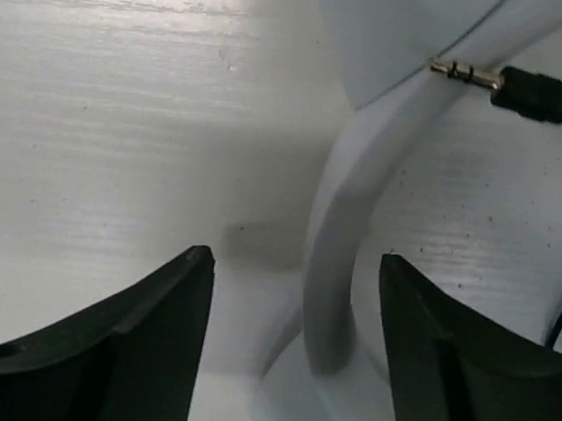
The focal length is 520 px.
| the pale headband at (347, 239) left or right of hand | right |
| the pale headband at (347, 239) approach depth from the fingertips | 6 mm |
